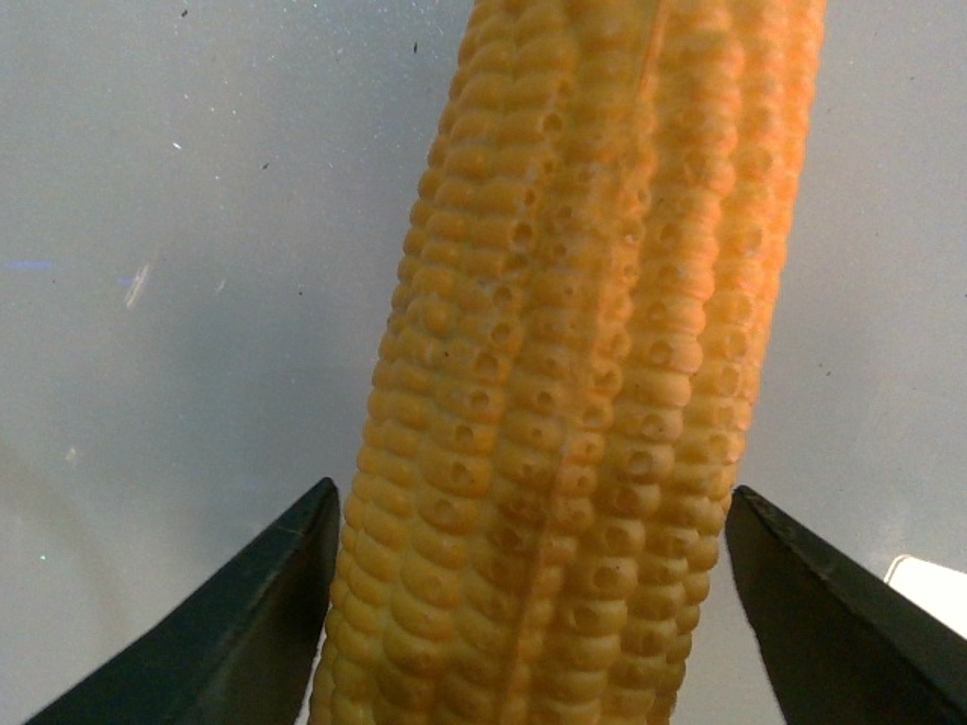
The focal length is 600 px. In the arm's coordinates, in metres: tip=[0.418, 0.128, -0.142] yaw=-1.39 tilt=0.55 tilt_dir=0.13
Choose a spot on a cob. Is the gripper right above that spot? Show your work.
Cob: pixel (574, 378)
Going straight down, the gripper lands at: (531, 504)
Offset right in the image ≈ 0.001 m
Offset up in the image ≈ 0.021 m
Image right, in the arm's axes = (cos(yaw), sin(yaw)) = (cos(-1.39), sin(-1.39)) = (0.180, -0.984)
Image up, in the arm's axes = (-sin(yaw), cos(yaw)) = (0.984, 0.180)
Move = offset right · image right + offset up · image up = 0.001 · (0.180, -0.984) + 0.021 · (0.984, 0.180) = (0.021, 0.003) m
Target = tip + move = (0.418, 0.128) + (0.021, 0.003) = (0.439, 0.131) m
Distance to move = √(0.021² + 0.003²) = 0.021 m
Lined up (within 0.02 m)? 0.021 ≥ 0.02, so no
